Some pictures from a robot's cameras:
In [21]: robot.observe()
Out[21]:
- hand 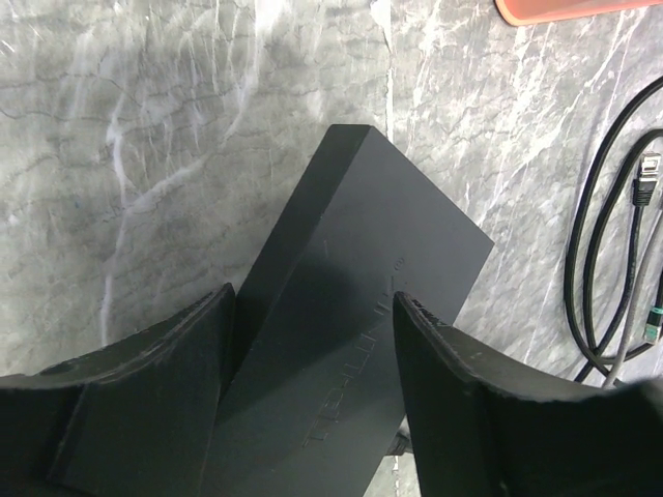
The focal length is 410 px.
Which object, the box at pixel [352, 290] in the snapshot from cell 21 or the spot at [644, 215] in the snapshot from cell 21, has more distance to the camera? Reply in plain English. Looks like the spot at [644, 215] in the snapshot from cell 21.
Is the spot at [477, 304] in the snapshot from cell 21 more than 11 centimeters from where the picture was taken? yep
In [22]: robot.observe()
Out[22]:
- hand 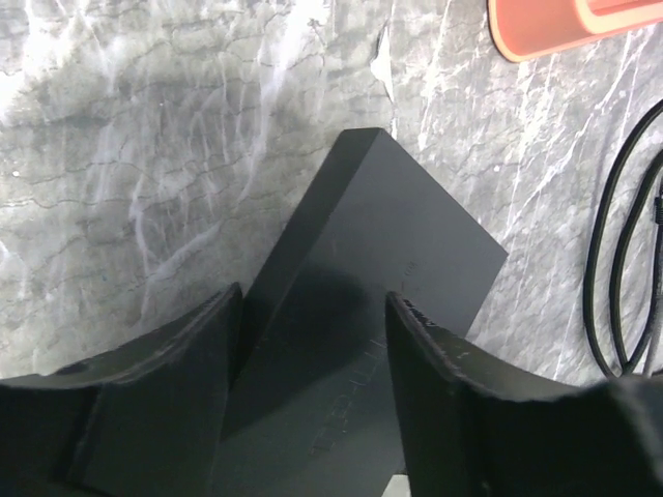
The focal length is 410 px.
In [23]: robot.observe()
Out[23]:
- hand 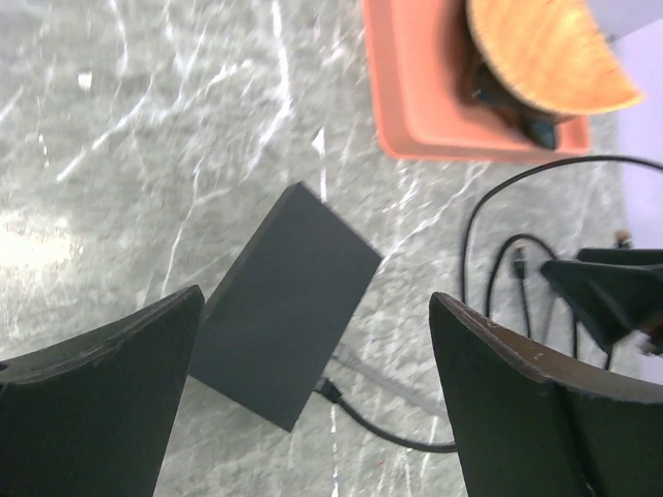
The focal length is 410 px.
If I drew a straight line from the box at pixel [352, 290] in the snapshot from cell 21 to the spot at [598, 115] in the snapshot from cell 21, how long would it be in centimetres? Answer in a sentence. It's about 23.8 centimeters.
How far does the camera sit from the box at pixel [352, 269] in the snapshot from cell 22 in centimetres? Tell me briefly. Close to 14.7 centimeters.
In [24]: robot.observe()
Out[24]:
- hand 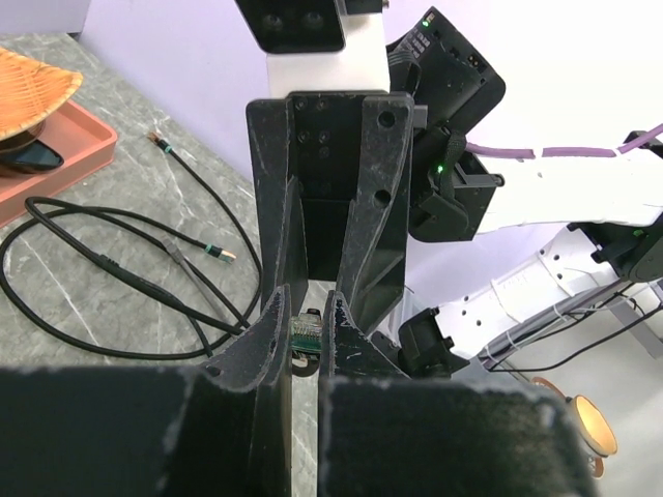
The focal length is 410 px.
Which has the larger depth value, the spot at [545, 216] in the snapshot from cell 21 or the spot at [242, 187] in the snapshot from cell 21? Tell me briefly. Farther: the spot at [545, 216] in the snapshot from cell 21
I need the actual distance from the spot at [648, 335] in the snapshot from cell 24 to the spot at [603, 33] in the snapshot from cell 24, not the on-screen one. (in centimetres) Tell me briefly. About 61.1 centimeters.
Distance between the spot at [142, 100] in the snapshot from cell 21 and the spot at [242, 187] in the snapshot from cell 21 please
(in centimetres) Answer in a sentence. The distance is about 4.2 centimeters.
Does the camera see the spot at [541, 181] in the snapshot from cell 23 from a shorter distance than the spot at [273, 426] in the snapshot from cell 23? nope
